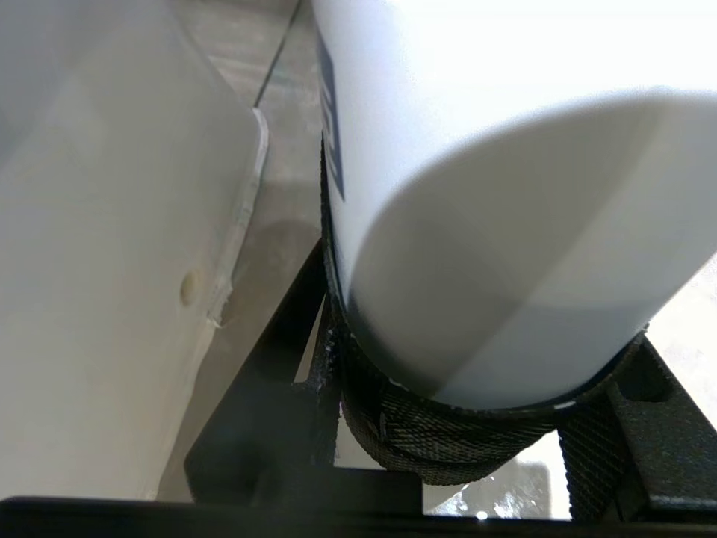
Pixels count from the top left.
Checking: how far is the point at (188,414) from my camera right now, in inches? ~10 in
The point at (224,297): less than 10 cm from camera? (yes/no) No
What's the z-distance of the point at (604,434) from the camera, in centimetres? ~8 cm
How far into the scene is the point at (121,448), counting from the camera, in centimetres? ~22 cm
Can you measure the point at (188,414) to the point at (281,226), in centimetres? ~12 cm
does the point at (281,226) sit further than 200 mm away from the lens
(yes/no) Yes
